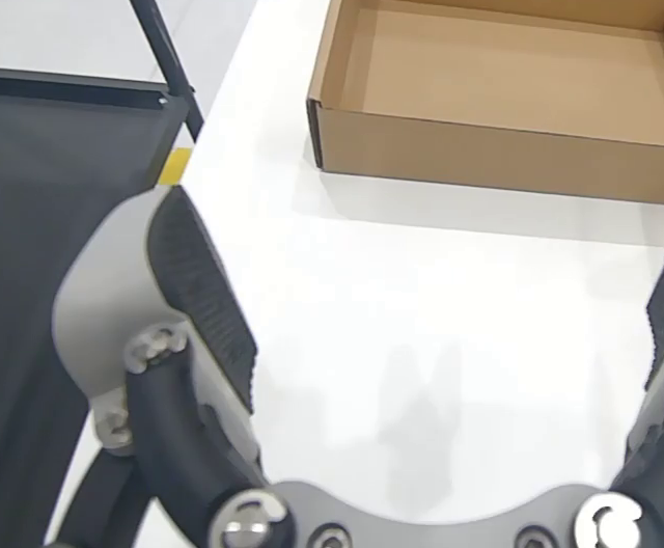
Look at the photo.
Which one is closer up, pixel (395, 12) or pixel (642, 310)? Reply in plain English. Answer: It looks like pixel (642, 310) is nearer.
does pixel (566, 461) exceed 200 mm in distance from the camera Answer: yes
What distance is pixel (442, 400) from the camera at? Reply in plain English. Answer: 272 mm or so.
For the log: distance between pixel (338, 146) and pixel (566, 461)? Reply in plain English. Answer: Estimated: 219 mm.
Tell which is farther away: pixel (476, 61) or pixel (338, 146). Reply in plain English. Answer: Pixel (476, 61) is farther.
